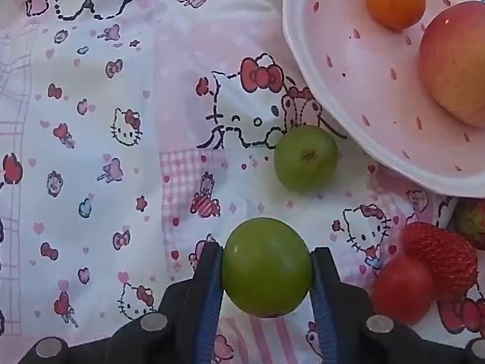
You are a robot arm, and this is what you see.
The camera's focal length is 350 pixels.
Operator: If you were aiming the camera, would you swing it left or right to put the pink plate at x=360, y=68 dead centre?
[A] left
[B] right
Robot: B
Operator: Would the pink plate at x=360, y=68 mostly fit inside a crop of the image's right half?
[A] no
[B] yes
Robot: B
